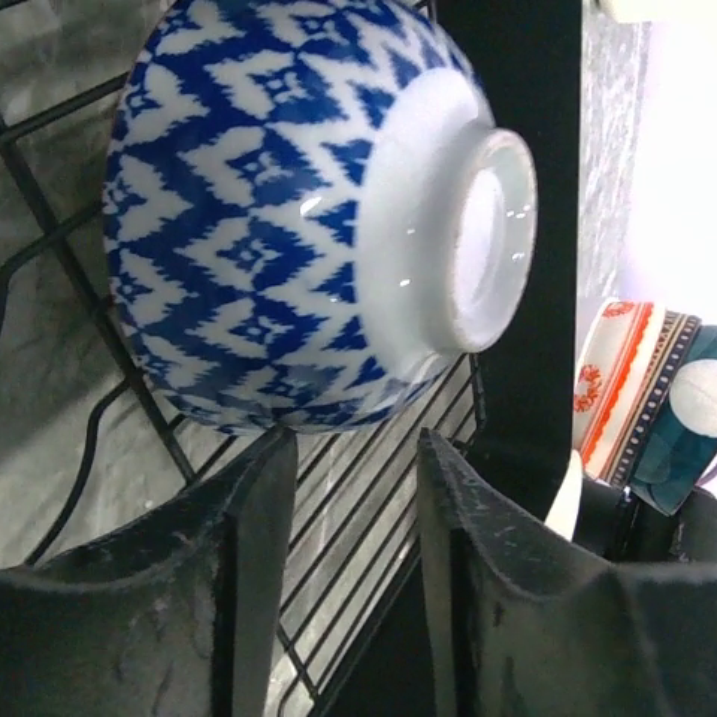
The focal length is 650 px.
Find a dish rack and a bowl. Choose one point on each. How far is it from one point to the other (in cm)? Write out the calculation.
Dish rack: at (520, 41), depth ≈ 20.6 cm
Bowl: at (323, 179), depth ≈ 10.3 cm
Offset across the image ≈ 9.2 cm
Depth offset = 20.6 - 10.3 = 10.3 cm
Total distance = √(offset across the image² + depth offset²) = √(9.2² + 10.3²) = 13.8 cm
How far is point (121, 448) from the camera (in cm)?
17.2
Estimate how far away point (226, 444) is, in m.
0.205
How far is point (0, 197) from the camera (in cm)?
13.1
